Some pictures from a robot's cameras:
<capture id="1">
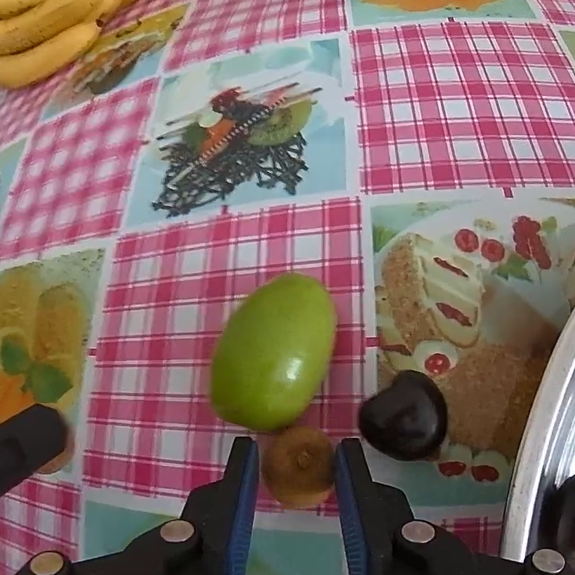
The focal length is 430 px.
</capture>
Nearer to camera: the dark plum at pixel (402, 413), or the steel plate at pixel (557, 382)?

the steel plate

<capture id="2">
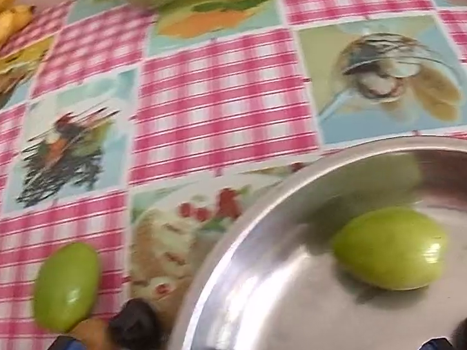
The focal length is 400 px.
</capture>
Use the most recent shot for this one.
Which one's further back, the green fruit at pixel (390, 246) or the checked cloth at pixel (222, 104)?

the checked cloth

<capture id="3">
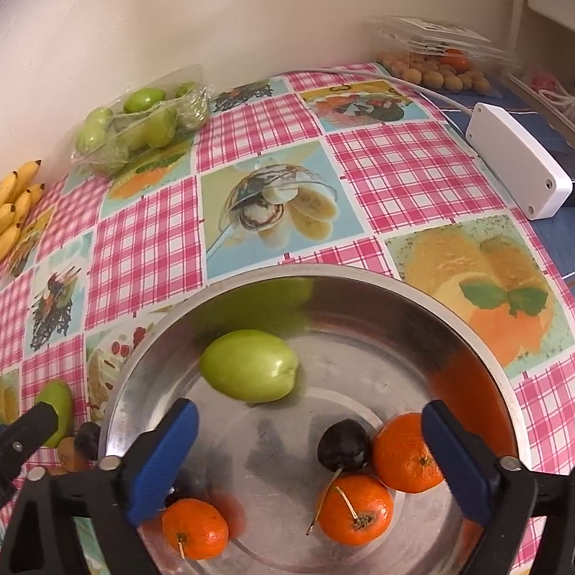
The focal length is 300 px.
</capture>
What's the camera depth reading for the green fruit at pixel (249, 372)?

14.5 centimetres

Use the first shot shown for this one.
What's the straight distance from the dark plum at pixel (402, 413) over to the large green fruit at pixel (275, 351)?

4.3 centimetres

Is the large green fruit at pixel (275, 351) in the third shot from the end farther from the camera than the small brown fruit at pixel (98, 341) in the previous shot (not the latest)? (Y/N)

N

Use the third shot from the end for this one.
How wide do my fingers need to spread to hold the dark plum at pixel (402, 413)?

2.7 centimetres

